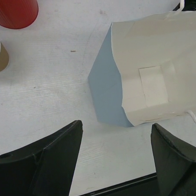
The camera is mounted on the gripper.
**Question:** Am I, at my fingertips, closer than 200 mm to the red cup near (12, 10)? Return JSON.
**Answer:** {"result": false}

